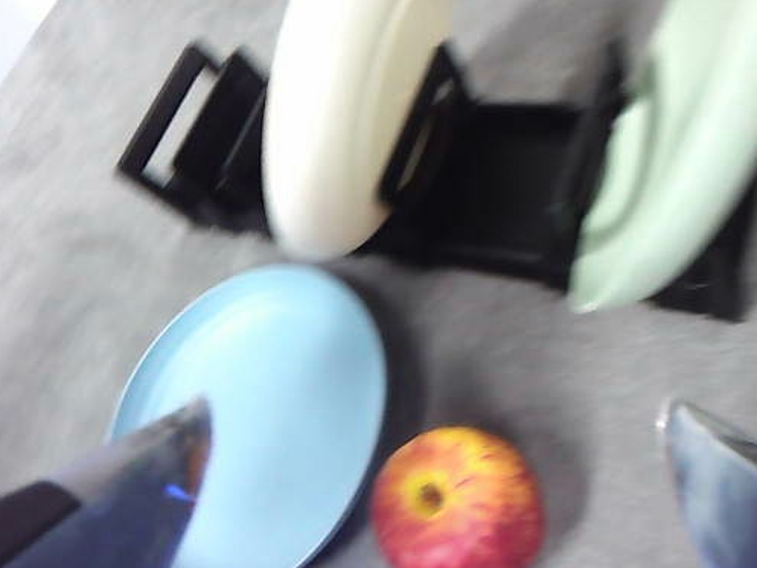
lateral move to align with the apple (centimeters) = right: 0.8
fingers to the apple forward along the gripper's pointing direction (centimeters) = 11.1
